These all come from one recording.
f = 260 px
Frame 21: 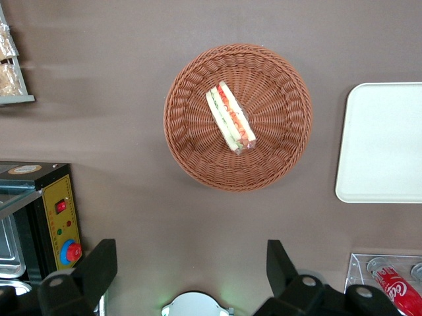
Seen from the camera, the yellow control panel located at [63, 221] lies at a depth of 23 inches.
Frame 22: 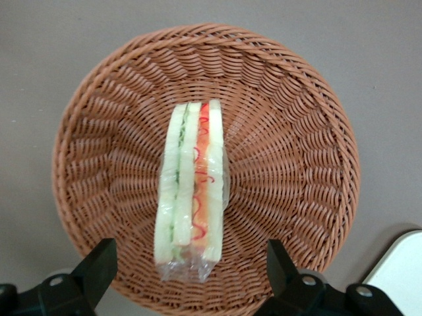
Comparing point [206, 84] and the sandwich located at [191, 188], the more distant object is point [206, 84].
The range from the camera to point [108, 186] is 12 inches.
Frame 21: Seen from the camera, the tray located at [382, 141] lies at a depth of 22 inches.
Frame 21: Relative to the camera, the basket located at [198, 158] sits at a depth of 22 inches.
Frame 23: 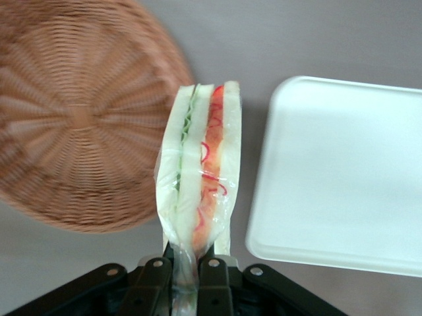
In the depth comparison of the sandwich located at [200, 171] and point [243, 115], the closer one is the sandwich located at [200, 171].
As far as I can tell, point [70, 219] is 13 inches from the camera.
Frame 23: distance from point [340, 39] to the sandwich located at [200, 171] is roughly 10 inches
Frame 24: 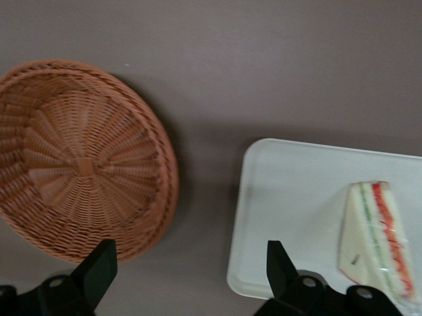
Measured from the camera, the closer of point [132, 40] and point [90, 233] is point [132, 40].
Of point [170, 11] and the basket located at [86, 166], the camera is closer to point [170, 11].
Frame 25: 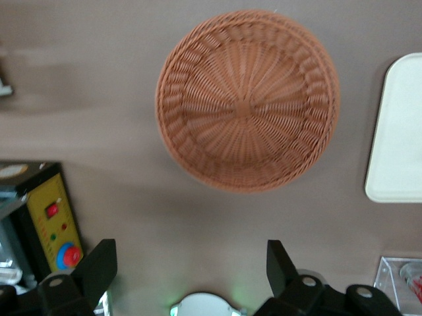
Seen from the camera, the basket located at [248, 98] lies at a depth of 17 inches.
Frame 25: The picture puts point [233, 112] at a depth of 18 inches.
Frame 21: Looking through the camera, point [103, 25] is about 21 inches away.
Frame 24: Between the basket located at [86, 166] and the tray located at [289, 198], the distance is 12 inches.
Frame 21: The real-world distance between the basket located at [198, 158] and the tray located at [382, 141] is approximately 16 inches.
